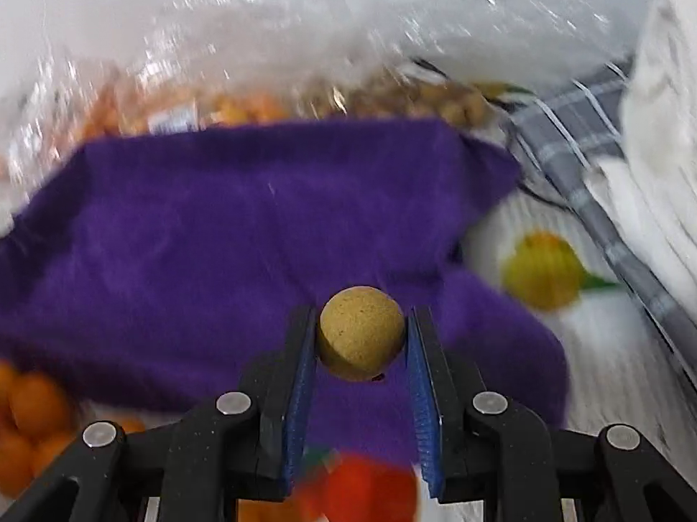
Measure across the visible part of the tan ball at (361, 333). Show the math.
True size ≈ 2.5 cm
Edge pixels: (361, 286), (361, 380)
Apparent size = 380 - 286 = 94 px
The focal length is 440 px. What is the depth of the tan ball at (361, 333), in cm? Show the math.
Depth = focal length × true size / apparent size = 440 × 2.5 / 94 = 11.7 cm
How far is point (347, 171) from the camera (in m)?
0.319
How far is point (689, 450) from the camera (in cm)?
14.6
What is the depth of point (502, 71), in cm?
34.0
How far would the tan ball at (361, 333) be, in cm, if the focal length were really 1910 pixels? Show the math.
Depth = focal length × true size / apparent size = 1910 × 2.5 / 94 = 50.8 cm
